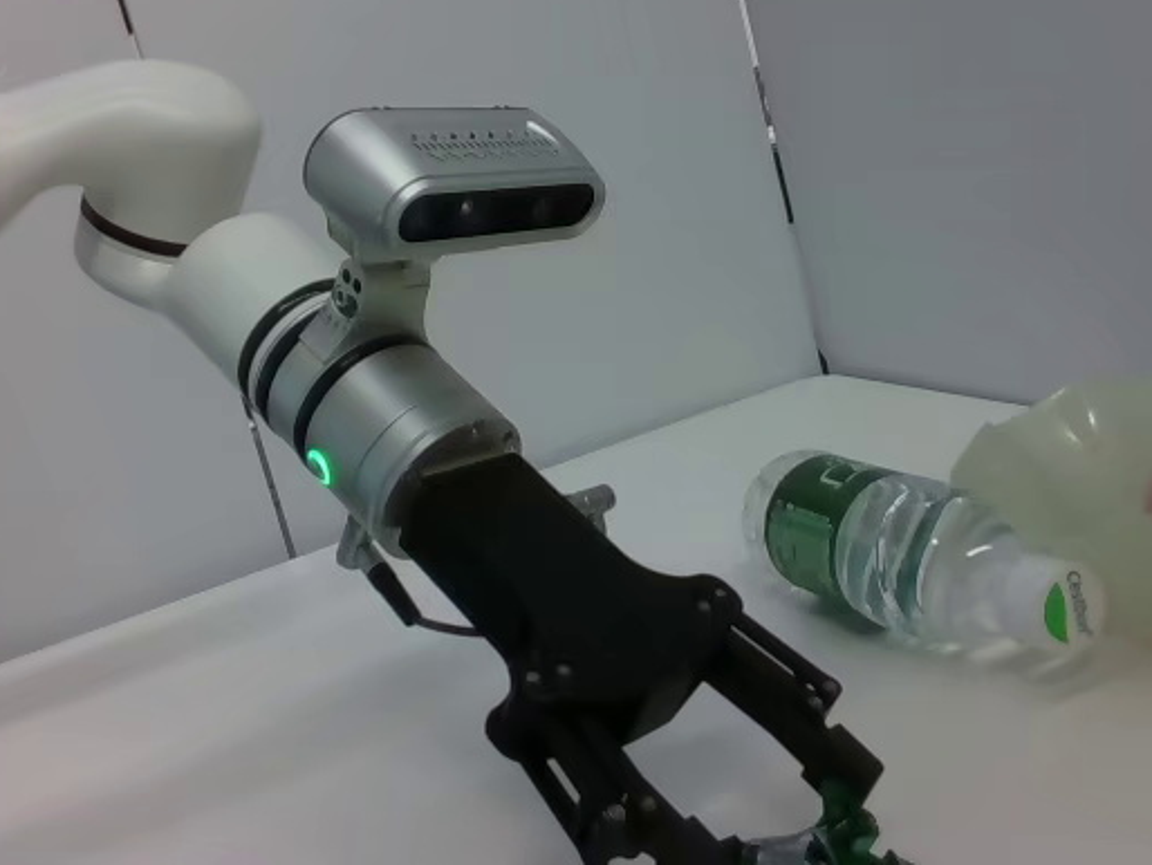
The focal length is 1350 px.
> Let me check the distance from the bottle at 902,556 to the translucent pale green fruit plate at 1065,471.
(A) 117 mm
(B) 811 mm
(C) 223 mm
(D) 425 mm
A
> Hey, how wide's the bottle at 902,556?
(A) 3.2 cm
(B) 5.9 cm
B
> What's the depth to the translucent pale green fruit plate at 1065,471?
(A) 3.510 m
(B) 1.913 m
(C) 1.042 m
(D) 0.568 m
D
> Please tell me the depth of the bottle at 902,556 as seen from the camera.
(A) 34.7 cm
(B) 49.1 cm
B
